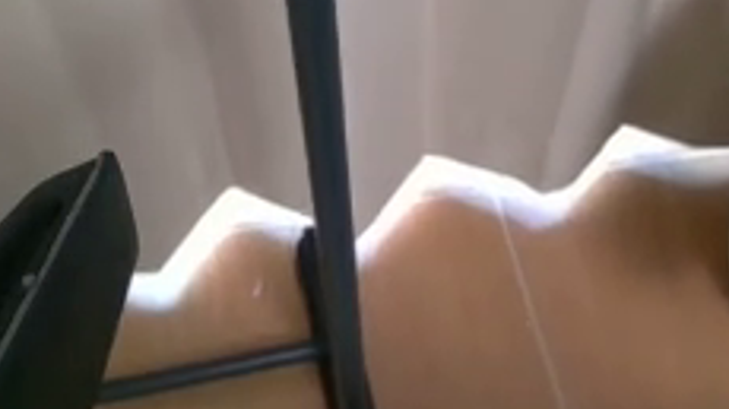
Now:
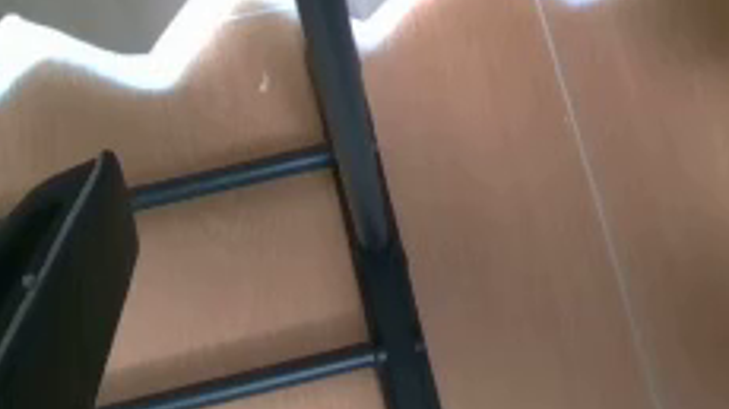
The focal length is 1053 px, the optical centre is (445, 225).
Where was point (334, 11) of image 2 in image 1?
[337, 184]
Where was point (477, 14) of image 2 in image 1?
[450, 235]
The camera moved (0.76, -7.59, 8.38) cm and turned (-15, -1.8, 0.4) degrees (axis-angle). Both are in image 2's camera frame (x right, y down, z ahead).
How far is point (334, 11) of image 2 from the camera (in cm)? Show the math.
Same point in image 1: (337, 184)
Lens distortion: small
With the camera's turn undone = (337, 184) rotated by (15, 1.8, -0.4) degrees = (365, -100)
Disparity in y = -100 - 11 = -111 px
Pixels from centre = -100 - 225 = -325 px
Depth = (focal length · move down - pixels from centre · move ahead) / disparity = (1053 · (-7.59) - (-325) · 8.38) / (-111) = (-7992.27 - (-2723.5)) / (-111) = -5268.77 / (-111) = 47.5 cm
